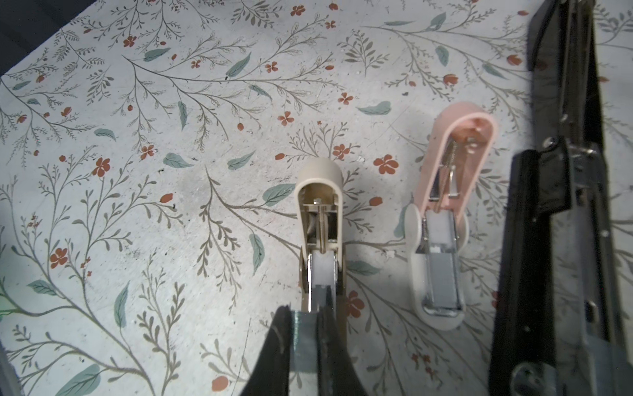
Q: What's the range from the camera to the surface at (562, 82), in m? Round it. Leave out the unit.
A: 0.14
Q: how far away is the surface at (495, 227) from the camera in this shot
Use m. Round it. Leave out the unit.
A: 0.14
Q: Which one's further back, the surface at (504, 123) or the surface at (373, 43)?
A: surface at (373, 43)
